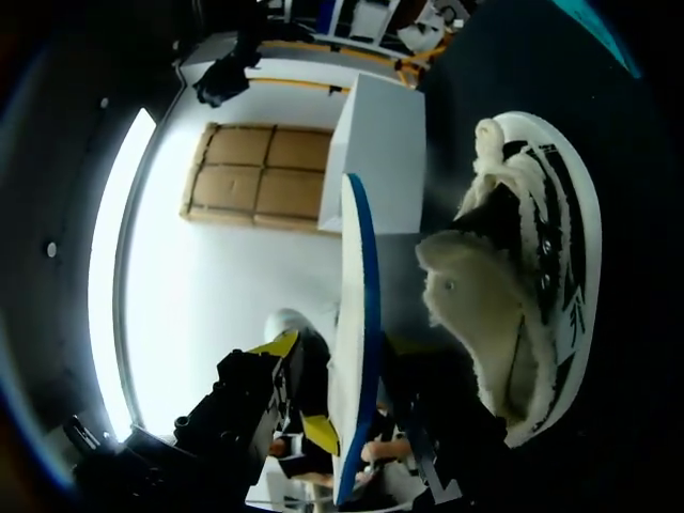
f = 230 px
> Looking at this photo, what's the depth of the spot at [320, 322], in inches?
60.8 in
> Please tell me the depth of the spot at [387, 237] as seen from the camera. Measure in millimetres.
502 mm
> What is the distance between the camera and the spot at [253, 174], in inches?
56.3 in
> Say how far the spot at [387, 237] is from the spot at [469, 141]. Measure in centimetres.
29.5 cm
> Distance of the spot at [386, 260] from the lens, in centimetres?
49.2 cm
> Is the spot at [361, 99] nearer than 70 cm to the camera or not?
Yep
